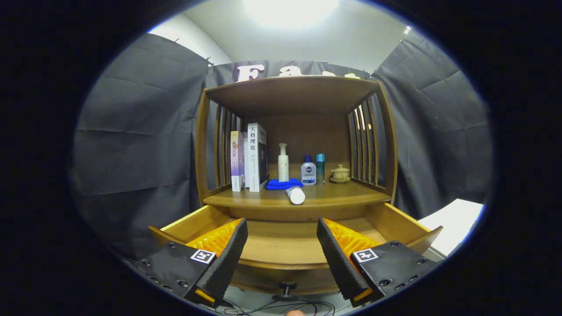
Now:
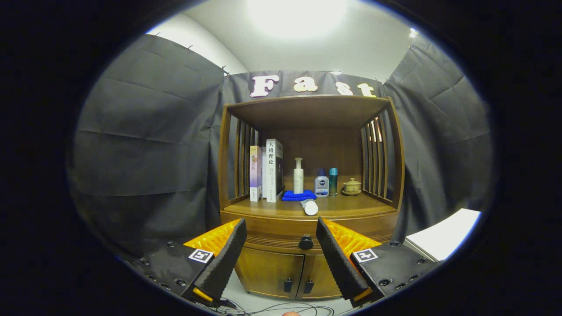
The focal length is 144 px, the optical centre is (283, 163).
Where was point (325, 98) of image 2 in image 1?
[310, 79]
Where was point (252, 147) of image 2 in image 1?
[232, 133]
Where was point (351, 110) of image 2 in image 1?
[338, 94]
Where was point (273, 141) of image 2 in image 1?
[255, 125]
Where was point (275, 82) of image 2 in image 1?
[259, 71]
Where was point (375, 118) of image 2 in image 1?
[363, 102]
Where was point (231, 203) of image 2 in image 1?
[211, 194]
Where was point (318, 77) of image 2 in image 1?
[304, 66]
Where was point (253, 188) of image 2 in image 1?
[234, 177]
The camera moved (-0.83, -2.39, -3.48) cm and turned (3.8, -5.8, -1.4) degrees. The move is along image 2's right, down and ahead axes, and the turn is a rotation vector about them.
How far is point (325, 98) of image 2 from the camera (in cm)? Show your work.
Same point in image 1: (310, 79)
Lens distortion: too large to triangulate
Depth by eye ≈ 38.4 cm
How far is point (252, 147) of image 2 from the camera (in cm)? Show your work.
Same point in image 1: (232, 133)
Lens distortion: too large to triangulate
Depth by eye ≈ 53.8 cm
